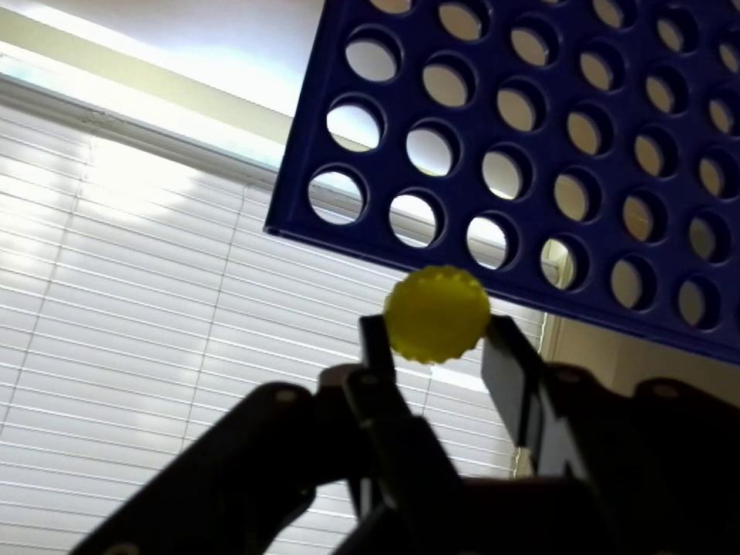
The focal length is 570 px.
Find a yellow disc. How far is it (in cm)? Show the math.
Pixel: (438, 309)
Edge pixels: (386, 326), (488, 301)
Span in pixels = sqrt((488 - 386)^2 + (326 - 301)^2) = 105 px
Physical span ≈ 3.0 cm
Depth = focal length * physical span / span in pixels = 570 * 3.0 / 105 = 16.3 cm
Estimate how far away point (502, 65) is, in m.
0.25
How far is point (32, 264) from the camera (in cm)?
67.2
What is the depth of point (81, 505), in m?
0.67
